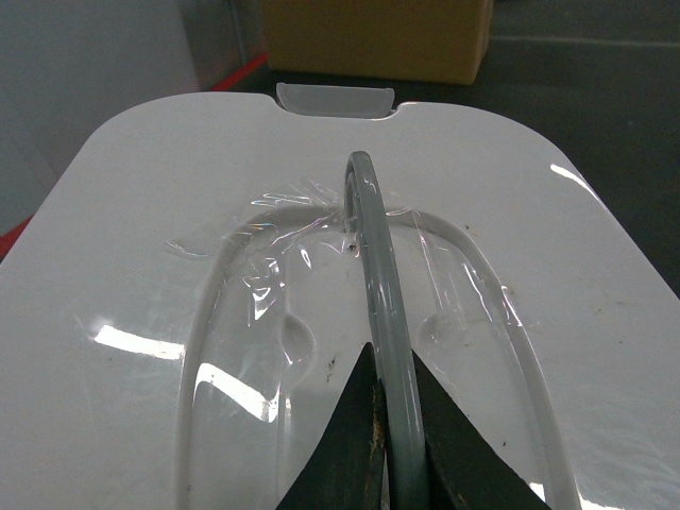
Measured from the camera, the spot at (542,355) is 0.130 m away.
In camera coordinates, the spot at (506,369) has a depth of 0.127 m.
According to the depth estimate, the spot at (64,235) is 0.152 m from the camera.
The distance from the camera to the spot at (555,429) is 0.114 m.
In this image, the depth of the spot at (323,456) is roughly 0.064 m.
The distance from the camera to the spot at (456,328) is 0.136 m.
